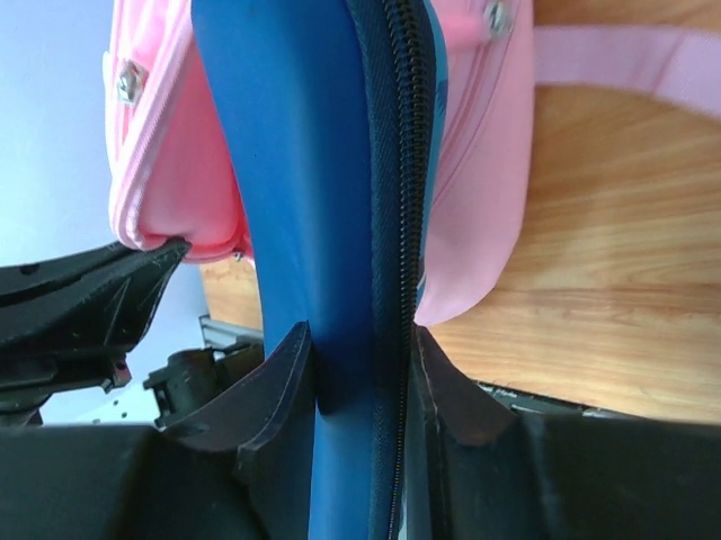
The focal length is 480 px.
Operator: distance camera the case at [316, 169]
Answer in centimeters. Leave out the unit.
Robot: 10.5
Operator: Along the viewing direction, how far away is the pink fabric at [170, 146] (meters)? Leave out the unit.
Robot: 0.235
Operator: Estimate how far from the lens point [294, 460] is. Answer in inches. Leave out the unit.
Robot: 3.3
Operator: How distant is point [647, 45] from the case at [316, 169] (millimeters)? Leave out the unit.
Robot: 186
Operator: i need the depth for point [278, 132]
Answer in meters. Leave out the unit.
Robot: 0.118
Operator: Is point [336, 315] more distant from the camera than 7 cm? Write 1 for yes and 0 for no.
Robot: 1
